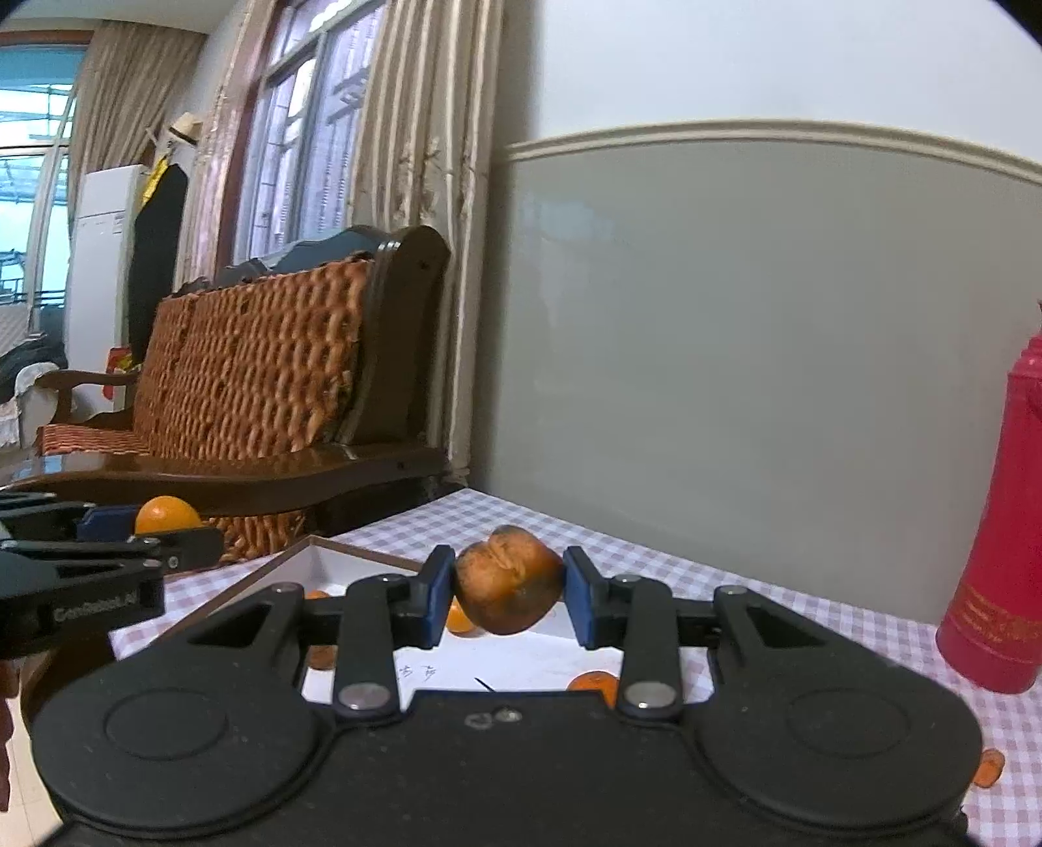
> closest to cam between the dark brown round fruit at (508, 577) and the orange at (594, 677)?
I'd say the dark brown round fruit.
> the dark brown round fruit at (508, 577) how wide
Answer in m.
About 0.029 m.
